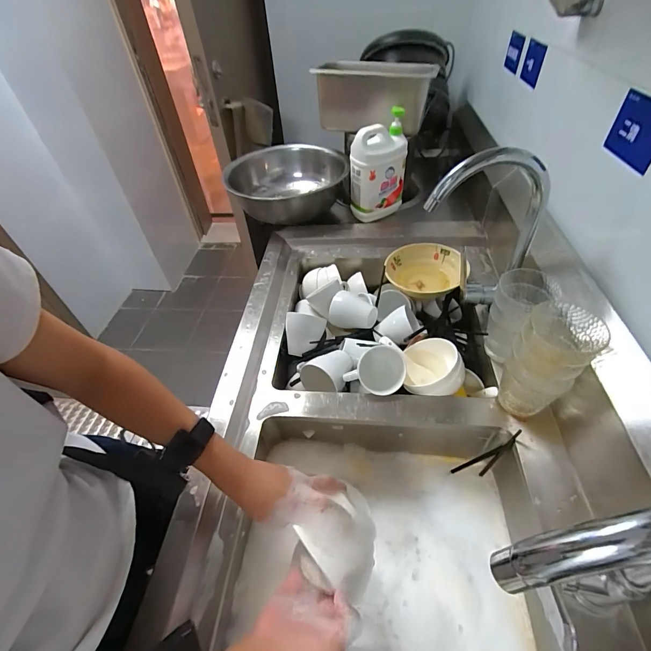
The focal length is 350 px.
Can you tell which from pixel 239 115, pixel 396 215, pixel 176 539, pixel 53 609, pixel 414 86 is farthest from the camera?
pixel 239 115

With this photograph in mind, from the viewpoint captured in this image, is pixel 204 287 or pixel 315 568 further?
pixel 204 287

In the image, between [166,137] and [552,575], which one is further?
[166,137]

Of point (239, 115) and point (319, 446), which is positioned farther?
point (239, 115)

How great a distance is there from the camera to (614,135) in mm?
500

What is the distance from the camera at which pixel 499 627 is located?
0.480 metres

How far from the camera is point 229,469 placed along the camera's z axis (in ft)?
1.371

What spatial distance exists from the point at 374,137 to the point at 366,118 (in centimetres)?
8.4

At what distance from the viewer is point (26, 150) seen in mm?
1473

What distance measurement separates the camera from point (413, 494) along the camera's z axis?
61.0 centimetres

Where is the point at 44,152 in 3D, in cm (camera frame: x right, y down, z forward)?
(-122.3, -75.1, 150.9)

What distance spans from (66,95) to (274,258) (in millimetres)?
1397

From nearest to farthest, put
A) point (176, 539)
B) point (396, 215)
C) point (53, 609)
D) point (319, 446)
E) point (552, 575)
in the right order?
point (552, 575), point (53, 609), point (176, 539), point (319, 446), point (396, 215)

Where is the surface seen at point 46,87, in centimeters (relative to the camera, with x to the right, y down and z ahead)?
(-113.8, -97.2, 141.5)

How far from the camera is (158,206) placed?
2172mm

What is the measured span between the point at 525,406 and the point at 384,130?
70.5 centimetres

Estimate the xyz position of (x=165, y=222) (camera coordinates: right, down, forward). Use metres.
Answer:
(-1.025, -0.660, 2.226)

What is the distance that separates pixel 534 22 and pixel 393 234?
60.3cm

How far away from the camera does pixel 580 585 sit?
0.366m

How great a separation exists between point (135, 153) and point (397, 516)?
2254mm

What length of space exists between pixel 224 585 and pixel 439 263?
2.474 ft

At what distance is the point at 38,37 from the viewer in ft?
4.378

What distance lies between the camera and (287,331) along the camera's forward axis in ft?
2.335
